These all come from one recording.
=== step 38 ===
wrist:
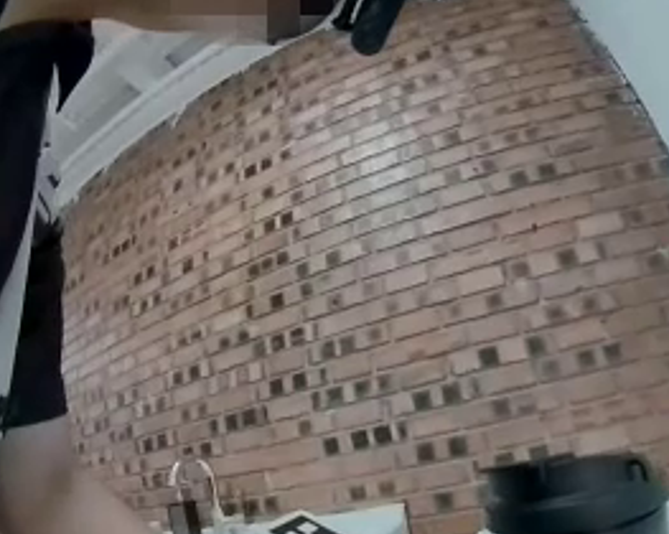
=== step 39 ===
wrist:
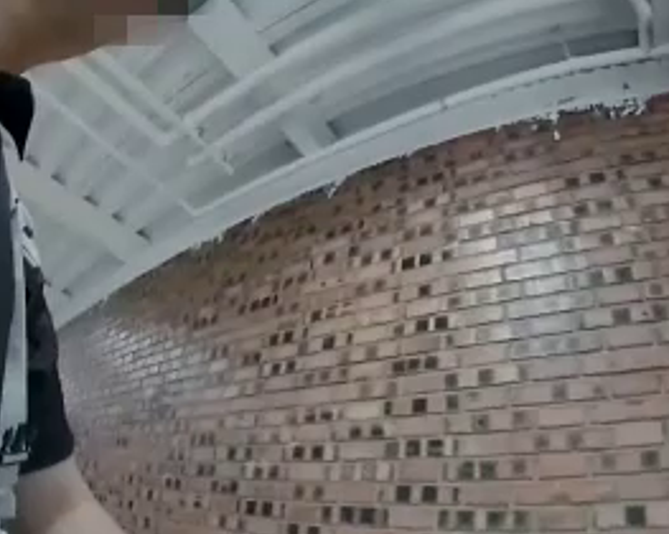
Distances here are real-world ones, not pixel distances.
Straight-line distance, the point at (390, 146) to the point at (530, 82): 60.0 centimeters.
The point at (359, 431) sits 101.5 centimeters from the camera.
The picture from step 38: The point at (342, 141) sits 119.9 centimeters from the camera.
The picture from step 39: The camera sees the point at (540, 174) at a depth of 116.4 centimeters.
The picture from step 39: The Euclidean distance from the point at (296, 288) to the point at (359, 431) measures 66.8 centimeters.
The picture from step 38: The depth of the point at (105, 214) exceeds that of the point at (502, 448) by 104.5 centimeters.
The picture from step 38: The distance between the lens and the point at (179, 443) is 110.9 centimeters.
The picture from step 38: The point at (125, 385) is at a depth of 131.1 centimeters.
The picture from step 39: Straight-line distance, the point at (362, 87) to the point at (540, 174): 107.4 centimeters.
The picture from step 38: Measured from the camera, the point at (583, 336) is 70.0 centimeters away.
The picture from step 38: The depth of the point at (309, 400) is 94.6 centimeters.
